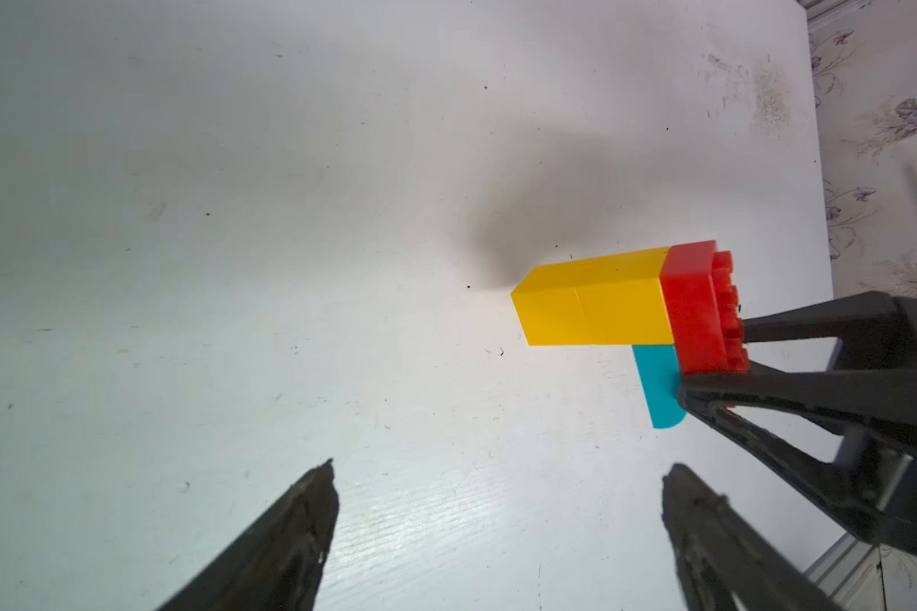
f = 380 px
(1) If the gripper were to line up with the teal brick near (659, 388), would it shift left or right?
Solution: right
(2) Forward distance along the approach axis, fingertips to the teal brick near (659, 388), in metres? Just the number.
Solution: 0.085
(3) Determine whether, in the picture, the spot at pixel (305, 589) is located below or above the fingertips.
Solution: below
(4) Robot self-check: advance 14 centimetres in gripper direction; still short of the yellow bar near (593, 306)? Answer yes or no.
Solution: no
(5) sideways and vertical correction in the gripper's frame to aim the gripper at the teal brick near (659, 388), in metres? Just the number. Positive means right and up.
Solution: 0.080, -0.051
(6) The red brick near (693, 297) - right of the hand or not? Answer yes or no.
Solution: yes
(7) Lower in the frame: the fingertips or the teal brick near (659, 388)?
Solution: the fingertips
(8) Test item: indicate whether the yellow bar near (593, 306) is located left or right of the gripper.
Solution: right
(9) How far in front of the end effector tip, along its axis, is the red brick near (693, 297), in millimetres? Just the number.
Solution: 77
